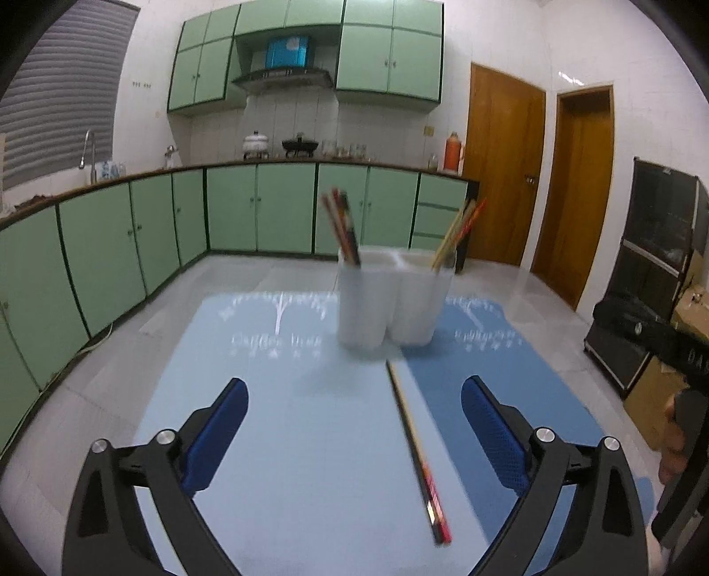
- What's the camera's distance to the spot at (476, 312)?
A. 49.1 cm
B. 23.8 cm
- A. 49.1 cm
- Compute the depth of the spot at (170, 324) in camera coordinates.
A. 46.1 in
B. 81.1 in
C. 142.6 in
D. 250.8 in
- A. 46.1 in
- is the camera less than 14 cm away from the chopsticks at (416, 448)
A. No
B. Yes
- A. No
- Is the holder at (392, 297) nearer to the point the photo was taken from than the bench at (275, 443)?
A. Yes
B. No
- B. No
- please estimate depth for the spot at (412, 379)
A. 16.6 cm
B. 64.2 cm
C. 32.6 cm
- C. 32.6 cm
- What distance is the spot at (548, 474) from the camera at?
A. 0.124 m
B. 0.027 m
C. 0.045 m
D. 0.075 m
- C. 0.045 m
